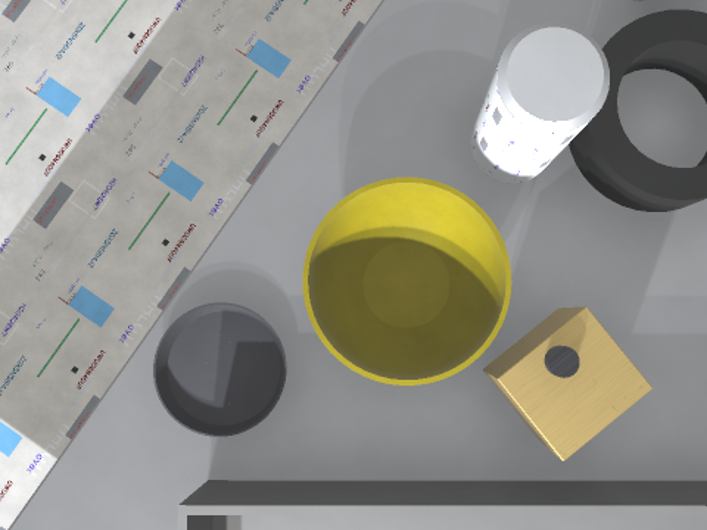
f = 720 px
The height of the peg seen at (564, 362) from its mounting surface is 0.4 inches.
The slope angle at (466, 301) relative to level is 53 deg.
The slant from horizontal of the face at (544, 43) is 0 deg.
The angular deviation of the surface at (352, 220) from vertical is 26 deg.
